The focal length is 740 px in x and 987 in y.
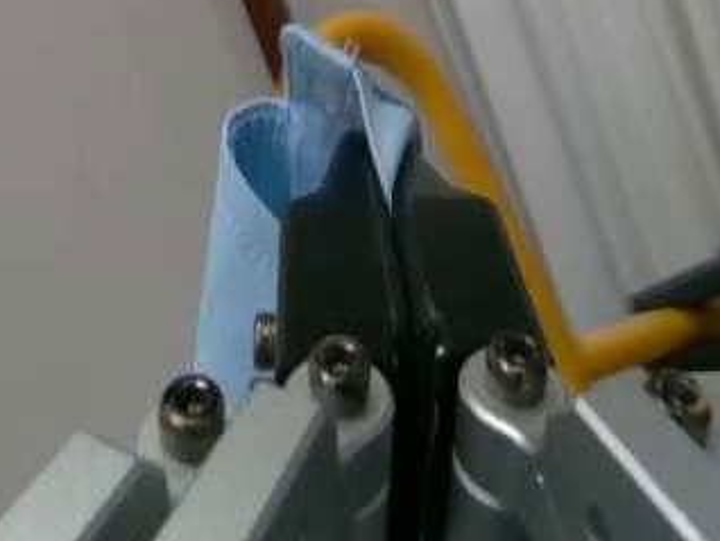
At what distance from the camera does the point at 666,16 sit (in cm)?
103.3

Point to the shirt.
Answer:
[290,148]

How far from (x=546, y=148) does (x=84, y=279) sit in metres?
0.762

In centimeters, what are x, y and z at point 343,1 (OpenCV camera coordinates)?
(-2.5, -28.5, 101.7)

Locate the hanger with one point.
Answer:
[456, 148]

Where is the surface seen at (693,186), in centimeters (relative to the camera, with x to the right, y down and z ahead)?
(47.7, -9.2, 108.5)

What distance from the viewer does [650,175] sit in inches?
43.64

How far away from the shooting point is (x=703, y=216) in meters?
1.091

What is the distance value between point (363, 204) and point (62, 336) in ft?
1.963

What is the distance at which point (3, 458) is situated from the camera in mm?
611

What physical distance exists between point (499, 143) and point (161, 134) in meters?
0.598

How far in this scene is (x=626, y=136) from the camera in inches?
43.67

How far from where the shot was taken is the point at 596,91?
3.641 feet

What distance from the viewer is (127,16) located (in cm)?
76.9

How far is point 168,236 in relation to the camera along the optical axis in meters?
0.756
